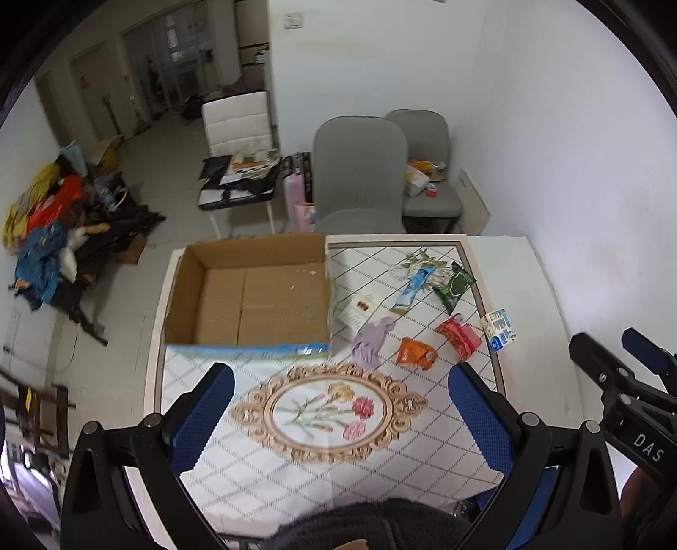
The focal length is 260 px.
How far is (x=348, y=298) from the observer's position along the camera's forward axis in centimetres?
62.7

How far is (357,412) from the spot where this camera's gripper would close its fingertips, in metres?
0.431

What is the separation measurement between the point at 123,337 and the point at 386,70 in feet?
7.313

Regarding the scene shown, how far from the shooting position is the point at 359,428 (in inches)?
18.85

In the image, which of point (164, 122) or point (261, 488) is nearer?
point (261, 488)

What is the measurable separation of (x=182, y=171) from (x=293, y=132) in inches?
64.42

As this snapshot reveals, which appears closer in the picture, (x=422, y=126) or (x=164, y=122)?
(x=422, y=126)

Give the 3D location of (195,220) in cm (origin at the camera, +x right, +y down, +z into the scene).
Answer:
(-114.0, -52.5, 175.9)

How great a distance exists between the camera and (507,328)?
1.790 feet

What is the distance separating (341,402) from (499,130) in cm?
122.0

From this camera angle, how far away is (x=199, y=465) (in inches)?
16.06

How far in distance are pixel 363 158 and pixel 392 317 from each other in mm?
713

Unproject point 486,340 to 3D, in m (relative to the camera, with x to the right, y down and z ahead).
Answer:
(0.372, 0.135, 0.580)

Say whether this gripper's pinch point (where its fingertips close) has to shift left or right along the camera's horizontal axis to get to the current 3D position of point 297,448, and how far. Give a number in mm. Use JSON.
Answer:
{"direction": "left", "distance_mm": 89}

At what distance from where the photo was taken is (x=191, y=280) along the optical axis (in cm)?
56.6

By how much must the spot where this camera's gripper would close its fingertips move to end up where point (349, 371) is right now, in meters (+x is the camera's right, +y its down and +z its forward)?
(0.019, 0.146, 0.410)

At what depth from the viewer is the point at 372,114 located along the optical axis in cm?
119.0

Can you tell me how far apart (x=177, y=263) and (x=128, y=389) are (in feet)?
3.800

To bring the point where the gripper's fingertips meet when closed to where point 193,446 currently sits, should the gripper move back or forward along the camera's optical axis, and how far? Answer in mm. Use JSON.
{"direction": "back", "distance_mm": 62}

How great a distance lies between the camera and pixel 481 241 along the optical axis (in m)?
0.743

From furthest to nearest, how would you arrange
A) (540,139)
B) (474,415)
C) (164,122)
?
(164,122), (540,139), (474,415)

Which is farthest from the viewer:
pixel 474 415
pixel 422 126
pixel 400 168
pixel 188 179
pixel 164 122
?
pixel 164 122

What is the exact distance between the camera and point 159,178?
208.9cm

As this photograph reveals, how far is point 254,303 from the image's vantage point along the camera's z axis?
60.4cm

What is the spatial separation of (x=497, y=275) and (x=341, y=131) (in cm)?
77.3

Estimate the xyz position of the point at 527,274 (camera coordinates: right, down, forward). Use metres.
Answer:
(0.611, -0.042, 0.690)
